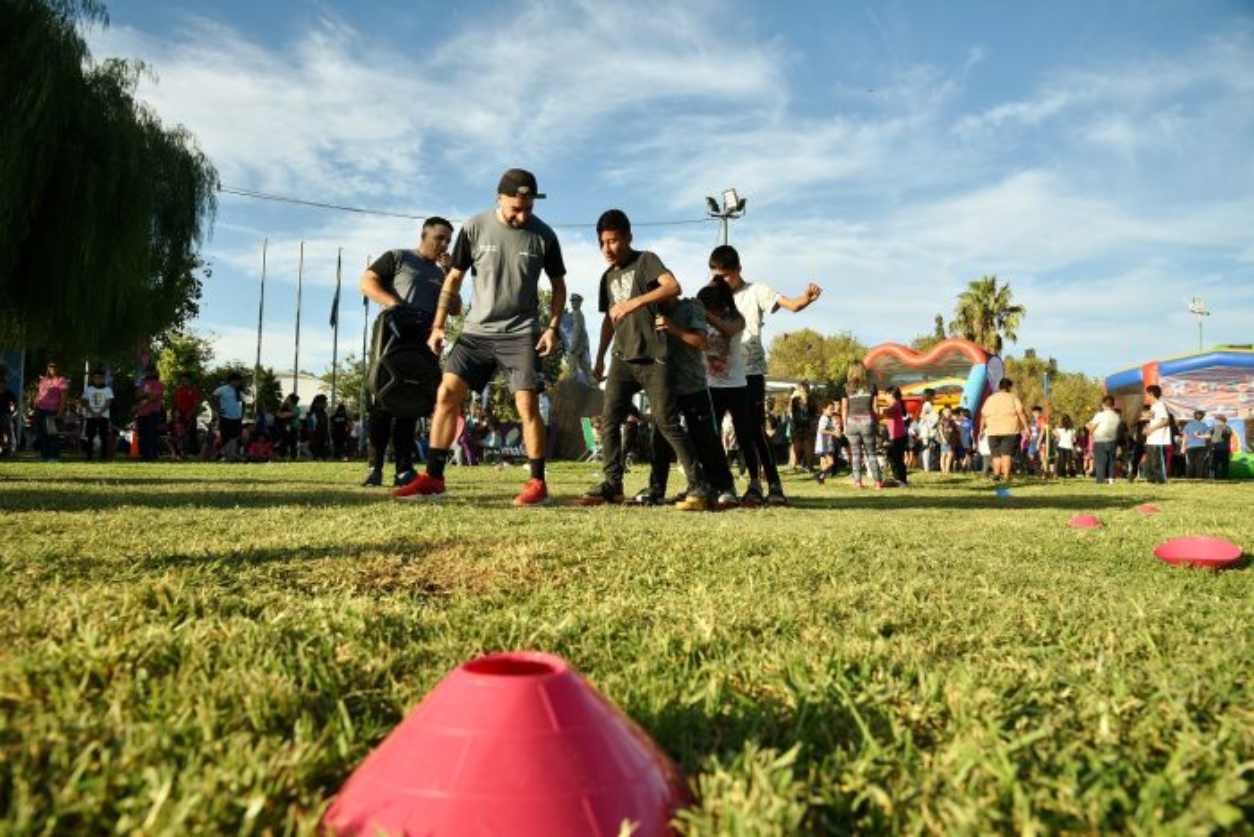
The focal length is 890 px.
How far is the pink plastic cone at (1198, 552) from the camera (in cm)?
381.6
